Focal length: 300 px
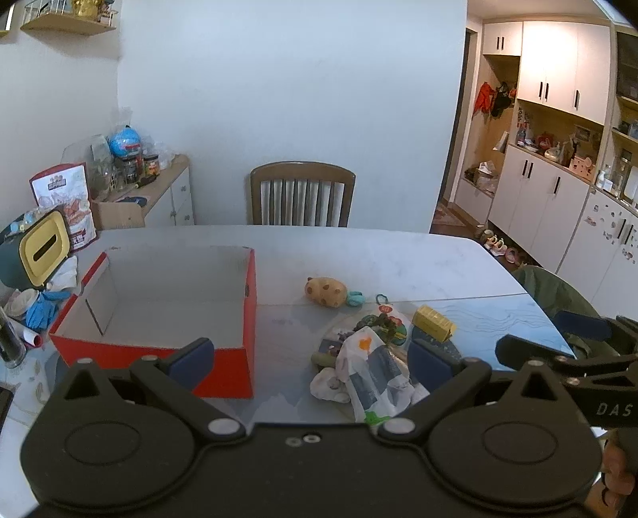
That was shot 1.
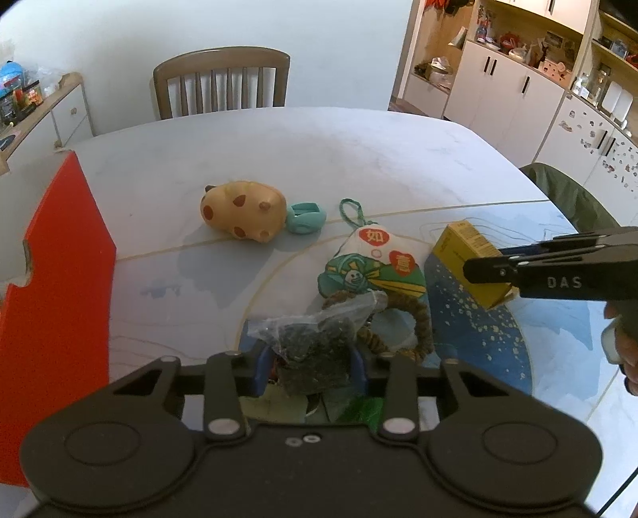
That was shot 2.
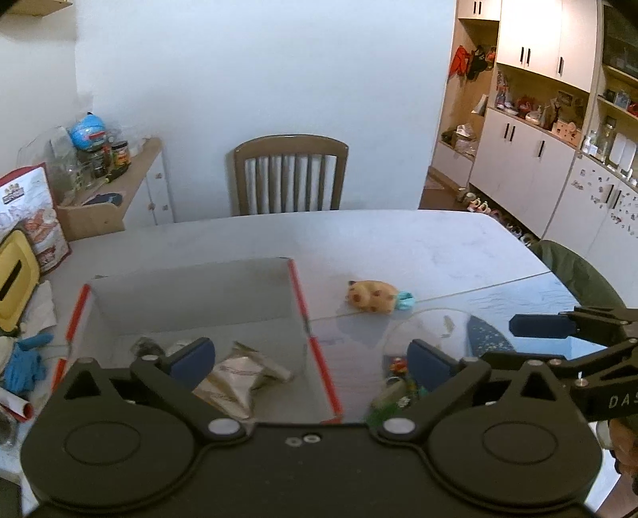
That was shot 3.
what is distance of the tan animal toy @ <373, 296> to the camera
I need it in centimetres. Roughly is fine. 42 cm.
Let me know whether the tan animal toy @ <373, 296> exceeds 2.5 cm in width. Yes.
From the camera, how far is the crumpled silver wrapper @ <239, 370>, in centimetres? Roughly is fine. 31 cm.
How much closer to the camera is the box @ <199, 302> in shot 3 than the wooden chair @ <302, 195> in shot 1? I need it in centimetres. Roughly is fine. 94 cm.
